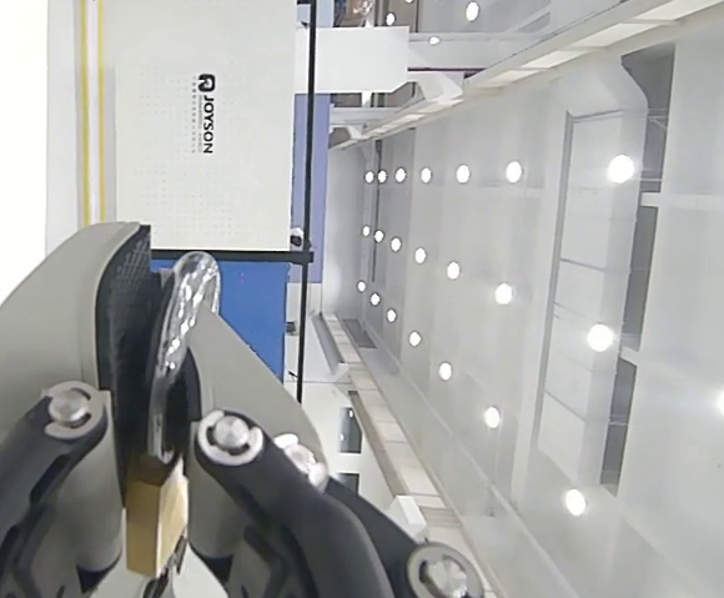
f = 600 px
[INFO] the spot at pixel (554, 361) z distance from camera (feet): 28.3
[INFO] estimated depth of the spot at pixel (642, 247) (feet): 25.8
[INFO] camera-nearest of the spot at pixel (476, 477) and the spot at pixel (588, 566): spot at pixel (588, 566)
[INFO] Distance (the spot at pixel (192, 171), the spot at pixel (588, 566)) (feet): 23.0
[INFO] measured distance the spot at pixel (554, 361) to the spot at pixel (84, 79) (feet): 23.6
